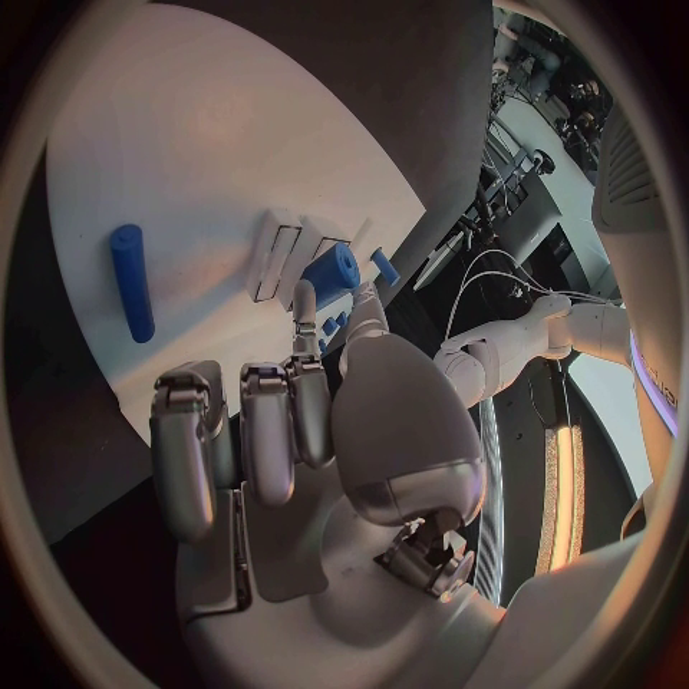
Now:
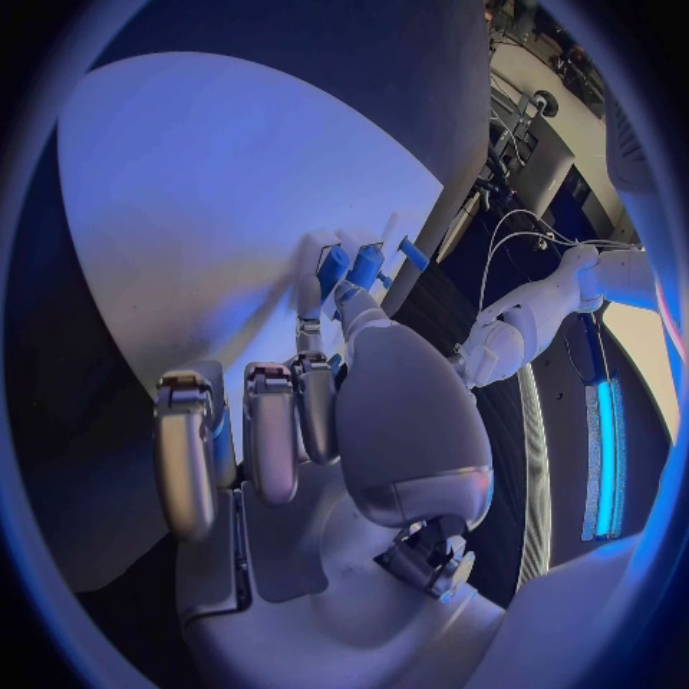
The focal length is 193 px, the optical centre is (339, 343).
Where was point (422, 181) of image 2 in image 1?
[404, 197]
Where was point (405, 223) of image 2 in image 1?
[380, 233]
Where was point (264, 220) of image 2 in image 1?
[224, 184]
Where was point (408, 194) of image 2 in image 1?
[386, 205]
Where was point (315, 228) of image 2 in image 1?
[276, 206]
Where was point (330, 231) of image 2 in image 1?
[293, 214]
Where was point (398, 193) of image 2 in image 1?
[375, 199]
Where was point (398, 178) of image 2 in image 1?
[376, 184]
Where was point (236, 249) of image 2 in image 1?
[190, 206]
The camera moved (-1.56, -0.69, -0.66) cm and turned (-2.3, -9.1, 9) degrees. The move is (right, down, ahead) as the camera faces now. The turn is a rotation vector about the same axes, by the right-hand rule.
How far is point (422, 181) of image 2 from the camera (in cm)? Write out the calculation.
Match in image 1: (404, 197)
Lens distortion: too large to triangulate
Depth by eye ≈ 18.3 cm
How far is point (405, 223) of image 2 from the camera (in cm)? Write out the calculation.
Match in image 1: (380, 233)
Lens distortion: too large to triangulate
Depth by eye ≈ 21.5 cm
